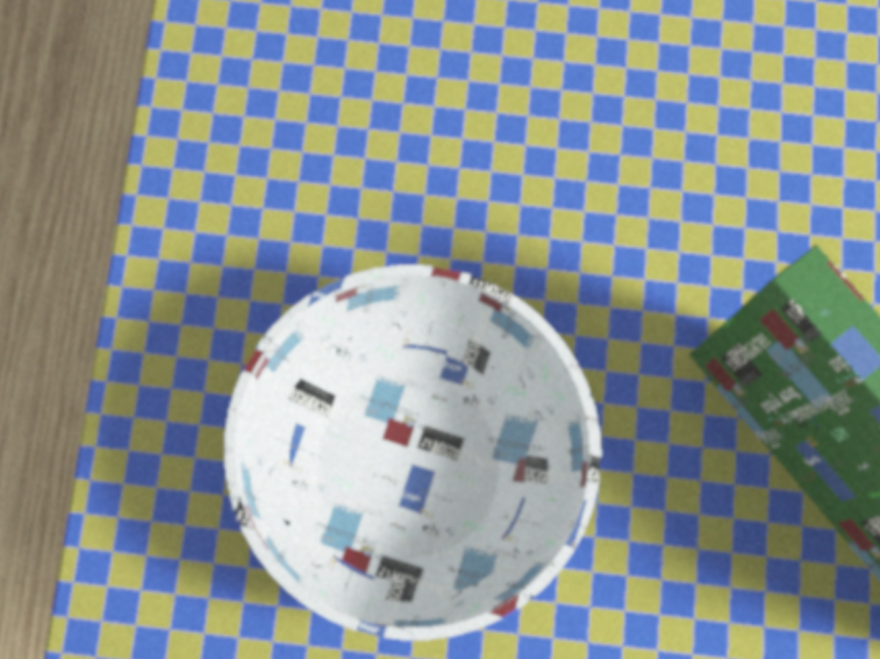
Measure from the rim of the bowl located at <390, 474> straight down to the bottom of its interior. 62 mm
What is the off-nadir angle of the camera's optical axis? 14 deg
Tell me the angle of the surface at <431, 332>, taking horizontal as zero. 50 deg
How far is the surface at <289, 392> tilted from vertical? 36 deg
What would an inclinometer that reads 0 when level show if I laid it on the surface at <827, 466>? 90 deg
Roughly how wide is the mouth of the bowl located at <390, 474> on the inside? 148 mm
